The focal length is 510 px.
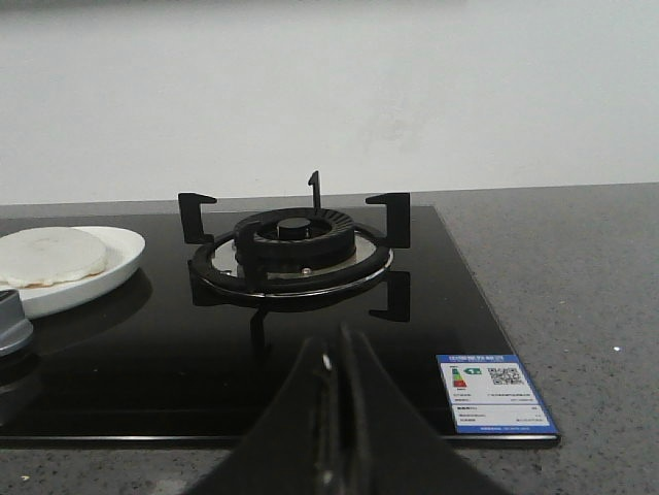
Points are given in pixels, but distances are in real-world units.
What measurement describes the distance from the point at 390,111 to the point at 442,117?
2.74 inches

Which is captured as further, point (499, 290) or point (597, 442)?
point (499, 290)

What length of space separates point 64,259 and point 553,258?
436 millimetres

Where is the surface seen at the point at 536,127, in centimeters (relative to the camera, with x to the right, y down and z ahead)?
(28.3, -14.5, 68.6)

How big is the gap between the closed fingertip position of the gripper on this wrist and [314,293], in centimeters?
27.0

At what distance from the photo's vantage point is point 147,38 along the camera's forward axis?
2.201 ft

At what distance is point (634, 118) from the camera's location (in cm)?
67.6

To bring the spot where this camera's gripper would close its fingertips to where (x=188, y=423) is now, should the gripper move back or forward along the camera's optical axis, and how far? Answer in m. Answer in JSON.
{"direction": "forward", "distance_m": 0.142}

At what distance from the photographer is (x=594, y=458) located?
23.1 cm

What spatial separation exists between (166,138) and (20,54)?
216 mm

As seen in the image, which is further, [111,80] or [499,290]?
[111,80]

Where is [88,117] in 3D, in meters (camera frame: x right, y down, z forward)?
(-0.332, -0.165, 0.711)

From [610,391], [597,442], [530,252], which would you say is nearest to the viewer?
[597,442]

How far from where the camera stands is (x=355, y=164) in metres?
0.716

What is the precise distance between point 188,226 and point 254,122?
258 mm

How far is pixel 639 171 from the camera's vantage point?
2.303 feet

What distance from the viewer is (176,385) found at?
11.38 inches

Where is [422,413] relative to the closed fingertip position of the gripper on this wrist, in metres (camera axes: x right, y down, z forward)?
(0.045, 0.057, 0.139)

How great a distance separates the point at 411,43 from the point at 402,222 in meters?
0.322

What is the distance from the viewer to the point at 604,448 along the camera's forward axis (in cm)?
23.7

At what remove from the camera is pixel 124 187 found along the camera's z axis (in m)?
0.745

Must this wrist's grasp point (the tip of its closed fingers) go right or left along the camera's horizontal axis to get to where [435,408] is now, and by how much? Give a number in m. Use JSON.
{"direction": "right", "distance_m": 0.052}

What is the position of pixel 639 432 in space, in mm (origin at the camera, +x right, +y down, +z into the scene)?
(150, 94, 245)

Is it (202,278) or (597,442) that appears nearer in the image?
(597,442)

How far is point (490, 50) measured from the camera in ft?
2.144

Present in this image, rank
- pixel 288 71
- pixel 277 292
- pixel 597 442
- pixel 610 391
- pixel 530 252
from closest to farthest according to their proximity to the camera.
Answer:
pixel 597 442
pixel 610 391
pixel 277 292
pixel 530 252
pixel 288 71

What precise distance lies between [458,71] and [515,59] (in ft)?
0.235
